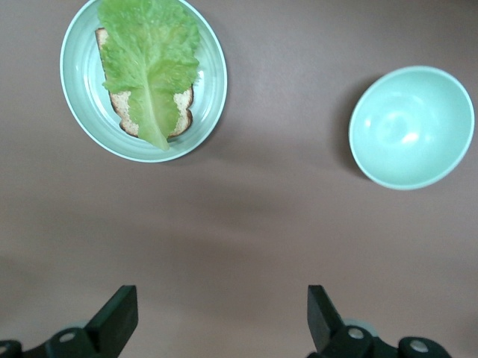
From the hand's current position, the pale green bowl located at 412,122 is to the right.
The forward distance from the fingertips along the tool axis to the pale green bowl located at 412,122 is 204 millimeters.
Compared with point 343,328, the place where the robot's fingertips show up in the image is higher.
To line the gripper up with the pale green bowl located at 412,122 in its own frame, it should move 223 millimeters to the right and 119 millimeters up.
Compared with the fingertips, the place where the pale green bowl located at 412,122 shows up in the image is higher.
